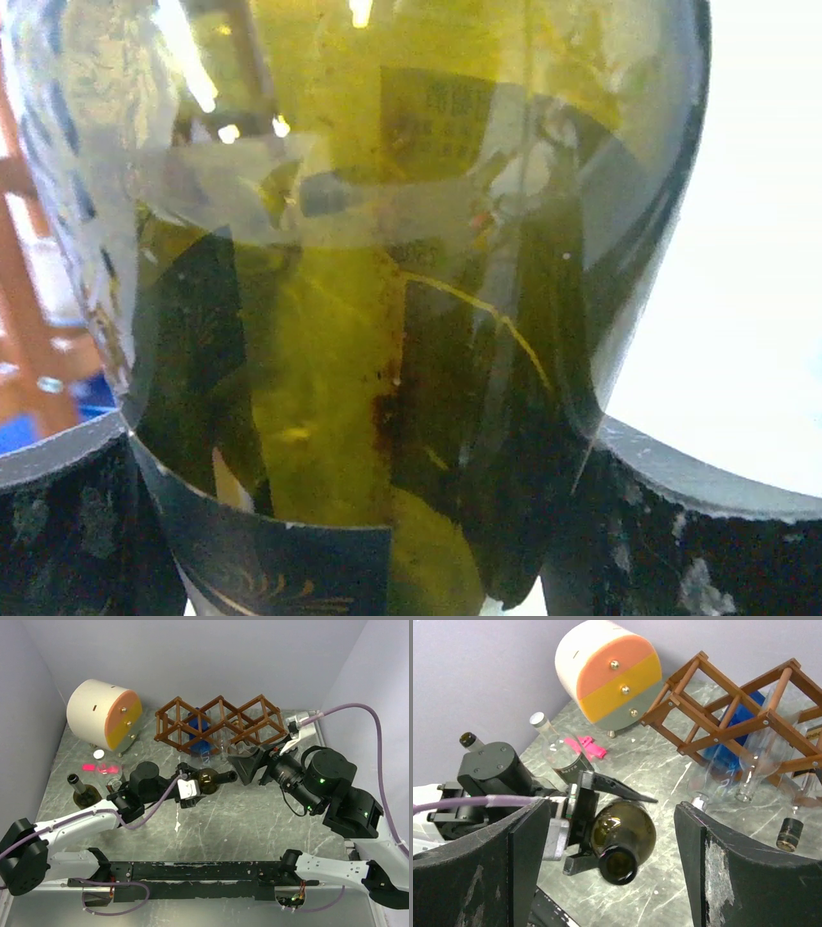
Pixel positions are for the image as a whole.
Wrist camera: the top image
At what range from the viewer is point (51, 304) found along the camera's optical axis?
283mm

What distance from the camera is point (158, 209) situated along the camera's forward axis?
0.066 m

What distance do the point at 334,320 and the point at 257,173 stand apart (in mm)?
19

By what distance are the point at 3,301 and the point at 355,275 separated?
0.870 ft

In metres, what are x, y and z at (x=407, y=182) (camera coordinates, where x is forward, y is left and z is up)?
(0.065, 0.000, 0.015)

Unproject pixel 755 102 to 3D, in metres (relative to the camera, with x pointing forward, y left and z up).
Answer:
(0.356, -0.219, 0.130)

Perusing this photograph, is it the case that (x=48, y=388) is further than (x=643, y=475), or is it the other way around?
(x=48, y=388)

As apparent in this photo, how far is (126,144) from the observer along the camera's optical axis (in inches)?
2.60

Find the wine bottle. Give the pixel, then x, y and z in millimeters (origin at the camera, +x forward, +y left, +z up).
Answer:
(367, 257), at (66, 5, 6)

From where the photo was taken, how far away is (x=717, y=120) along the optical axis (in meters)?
0.361

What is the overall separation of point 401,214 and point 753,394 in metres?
0.287

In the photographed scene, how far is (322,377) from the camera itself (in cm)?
6.9

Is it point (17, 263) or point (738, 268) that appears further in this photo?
point (738, 268)

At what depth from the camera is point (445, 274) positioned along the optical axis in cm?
6.7

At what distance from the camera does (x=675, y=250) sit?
335 mm

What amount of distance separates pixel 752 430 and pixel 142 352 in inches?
11.67

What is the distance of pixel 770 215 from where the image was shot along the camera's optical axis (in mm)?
322

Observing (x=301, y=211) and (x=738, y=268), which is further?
(x=738, y=268)
